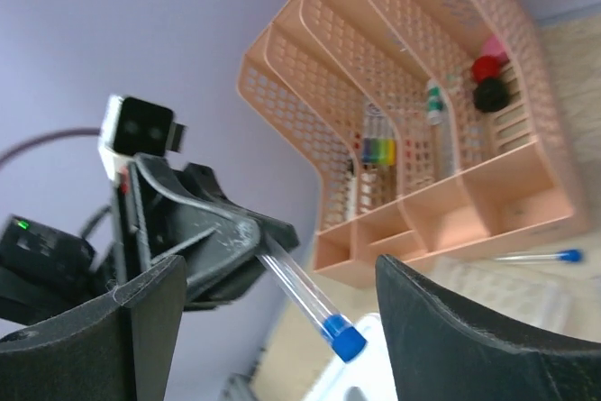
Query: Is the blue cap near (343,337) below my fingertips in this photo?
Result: Yes.
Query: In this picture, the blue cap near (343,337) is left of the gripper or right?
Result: Right.
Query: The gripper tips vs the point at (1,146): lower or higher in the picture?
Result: Lower.
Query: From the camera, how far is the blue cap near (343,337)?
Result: 155 mm.
